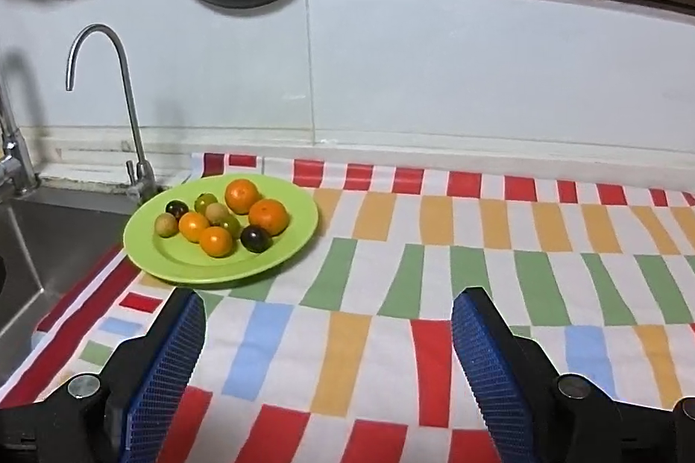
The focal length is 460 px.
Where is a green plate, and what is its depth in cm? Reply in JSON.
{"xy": [170, 258], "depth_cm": 45.1}
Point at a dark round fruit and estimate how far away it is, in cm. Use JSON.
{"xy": [253, 238], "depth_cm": 45.9}
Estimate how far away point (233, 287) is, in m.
0.423
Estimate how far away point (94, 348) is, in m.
0.341
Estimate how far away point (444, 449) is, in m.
0.257
